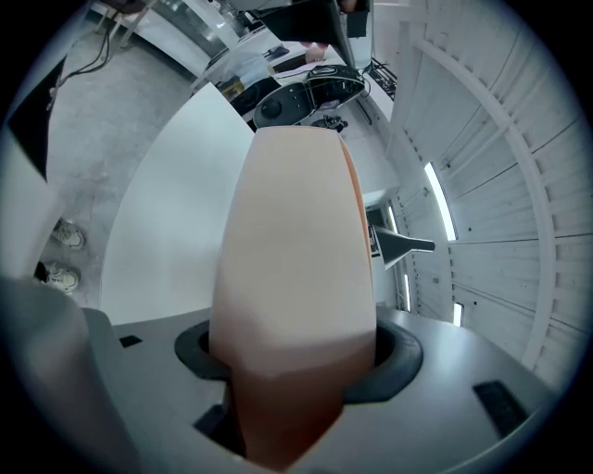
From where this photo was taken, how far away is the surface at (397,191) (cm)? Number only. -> 371.3
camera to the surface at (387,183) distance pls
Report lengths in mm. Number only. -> 3494
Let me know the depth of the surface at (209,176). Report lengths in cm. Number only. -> 25.6
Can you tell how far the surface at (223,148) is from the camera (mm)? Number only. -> 287
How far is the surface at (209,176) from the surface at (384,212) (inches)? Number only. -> 218.2
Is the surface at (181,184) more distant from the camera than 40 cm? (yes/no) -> No
